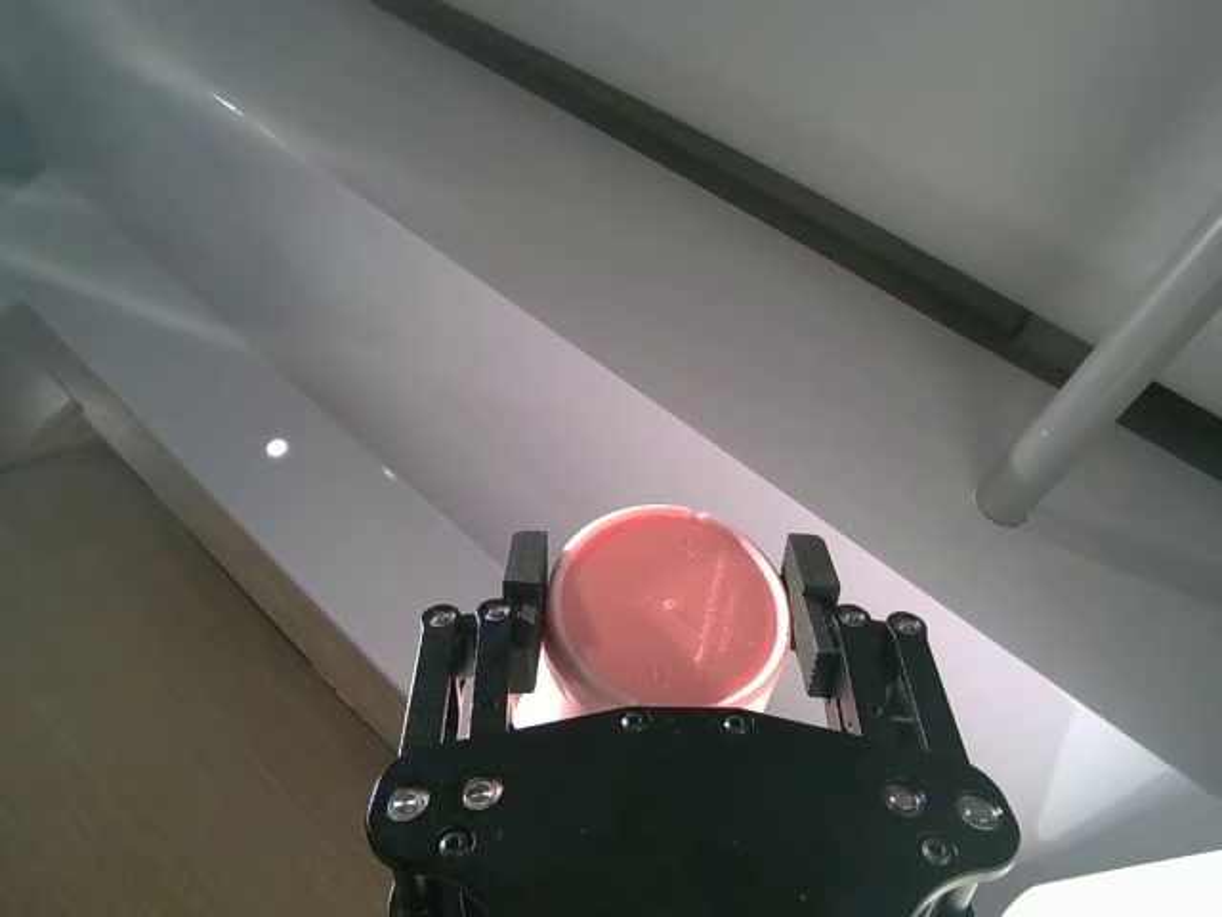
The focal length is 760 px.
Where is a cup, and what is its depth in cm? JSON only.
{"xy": [669, 619], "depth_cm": 15.7}
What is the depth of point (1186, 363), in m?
0.737
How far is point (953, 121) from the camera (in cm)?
73.8
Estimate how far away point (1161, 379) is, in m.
0.768
